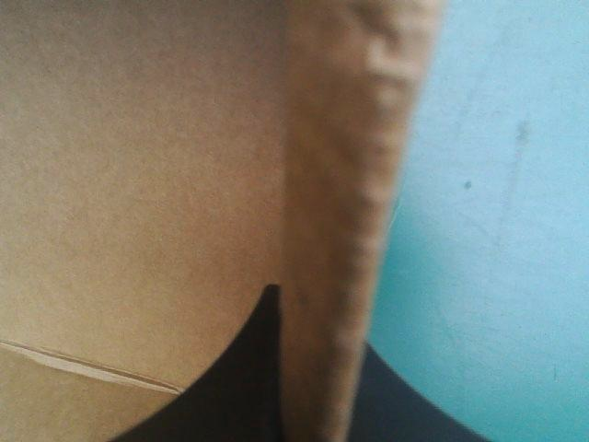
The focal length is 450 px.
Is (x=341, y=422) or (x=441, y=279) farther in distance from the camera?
(x=441, y=279)

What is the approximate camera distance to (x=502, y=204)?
0.774 ft

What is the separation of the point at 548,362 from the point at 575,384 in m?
0.02

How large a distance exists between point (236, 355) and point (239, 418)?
0.068ft

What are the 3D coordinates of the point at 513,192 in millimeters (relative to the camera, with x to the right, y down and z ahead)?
(113, -3, 235)

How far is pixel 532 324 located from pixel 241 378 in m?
0.20

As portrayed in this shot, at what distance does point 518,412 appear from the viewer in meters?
0.23

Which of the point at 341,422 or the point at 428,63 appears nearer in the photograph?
the point at 341,422

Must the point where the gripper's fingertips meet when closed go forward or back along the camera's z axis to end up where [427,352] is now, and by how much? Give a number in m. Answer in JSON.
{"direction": "forward", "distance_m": 0.119}

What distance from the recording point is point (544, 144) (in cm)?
23.3

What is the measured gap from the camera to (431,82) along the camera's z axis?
0.24m

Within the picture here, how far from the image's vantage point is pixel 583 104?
0.23 m

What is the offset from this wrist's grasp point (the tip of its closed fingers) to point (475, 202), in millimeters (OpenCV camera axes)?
(93, -31, 116)

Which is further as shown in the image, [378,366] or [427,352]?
[427,352]

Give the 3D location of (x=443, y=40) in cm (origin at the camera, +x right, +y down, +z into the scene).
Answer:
(7.9, -8.4, 24.3)

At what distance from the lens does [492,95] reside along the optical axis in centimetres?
23.8

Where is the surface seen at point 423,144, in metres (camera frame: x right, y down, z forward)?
(0.070, -0.030, 0.244)

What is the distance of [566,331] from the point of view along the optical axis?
0.23 m

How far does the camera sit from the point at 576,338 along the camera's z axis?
0.23 m

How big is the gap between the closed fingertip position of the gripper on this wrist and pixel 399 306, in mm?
136

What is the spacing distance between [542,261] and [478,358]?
5.9cm

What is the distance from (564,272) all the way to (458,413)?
0.09 meters

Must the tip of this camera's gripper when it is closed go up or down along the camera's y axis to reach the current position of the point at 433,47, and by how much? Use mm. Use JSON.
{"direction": "up", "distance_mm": 111}

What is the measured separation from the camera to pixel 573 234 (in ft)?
0.75

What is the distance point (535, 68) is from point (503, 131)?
0.04 metres
